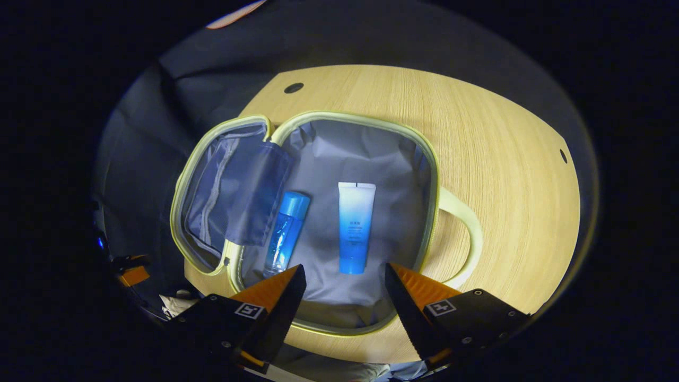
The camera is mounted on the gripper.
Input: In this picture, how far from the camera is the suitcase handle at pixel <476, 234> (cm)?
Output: I'd say 12.4 cm.
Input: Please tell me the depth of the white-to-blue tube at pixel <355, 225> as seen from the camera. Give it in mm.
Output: 200 mm.
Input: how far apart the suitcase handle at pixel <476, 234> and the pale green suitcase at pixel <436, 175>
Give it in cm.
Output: It's about 8.2 cm.
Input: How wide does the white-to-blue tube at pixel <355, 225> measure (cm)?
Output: It measures about 3.7 cm.
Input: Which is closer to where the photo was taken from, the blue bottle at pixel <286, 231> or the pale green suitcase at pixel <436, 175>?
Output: the pale green suitcase
